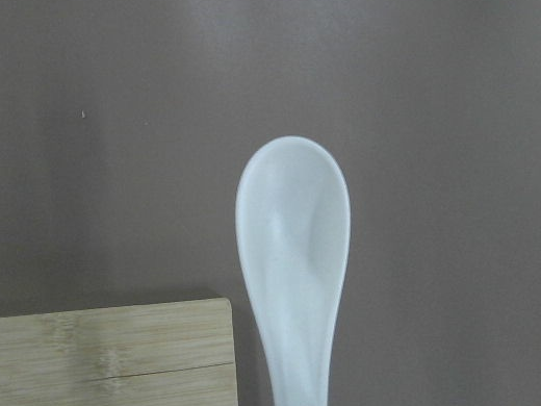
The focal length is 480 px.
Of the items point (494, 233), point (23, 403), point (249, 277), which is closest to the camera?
point (249, 277)

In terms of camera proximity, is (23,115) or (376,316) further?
(376,316)

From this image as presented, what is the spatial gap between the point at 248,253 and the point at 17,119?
18.2cm

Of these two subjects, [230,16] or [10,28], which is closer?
[10,28]

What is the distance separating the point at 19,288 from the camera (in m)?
0.251

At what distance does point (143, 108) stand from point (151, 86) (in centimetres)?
1.5

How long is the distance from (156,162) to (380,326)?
164mm

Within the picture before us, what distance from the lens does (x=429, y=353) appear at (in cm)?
29.7

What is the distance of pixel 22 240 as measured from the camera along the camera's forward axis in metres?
0.256

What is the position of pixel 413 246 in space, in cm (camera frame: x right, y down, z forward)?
(9.1, 2.7, 30.8)

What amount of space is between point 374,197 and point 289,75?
95mm

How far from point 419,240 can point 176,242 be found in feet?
0.501

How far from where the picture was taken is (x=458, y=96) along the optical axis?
33.9cm

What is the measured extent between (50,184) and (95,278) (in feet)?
0.187

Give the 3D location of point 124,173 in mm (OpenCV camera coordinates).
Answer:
(-83, -17, 275)

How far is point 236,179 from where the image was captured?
0.290 metres

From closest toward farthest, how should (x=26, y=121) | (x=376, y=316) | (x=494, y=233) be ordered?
(x=26, y=121)
(x=376, y=316)
(x=494, y=233)

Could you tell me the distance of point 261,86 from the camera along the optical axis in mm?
305

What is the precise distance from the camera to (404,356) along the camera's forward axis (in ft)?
0.961

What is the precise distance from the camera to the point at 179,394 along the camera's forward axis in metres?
0.244

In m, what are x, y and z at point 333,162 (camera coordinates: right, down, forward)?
(0.038, -0.024, 0.292)

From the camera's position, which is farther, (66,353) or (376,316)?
(376,316)

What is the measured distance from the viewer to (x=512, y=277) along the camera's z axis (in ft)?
1.052
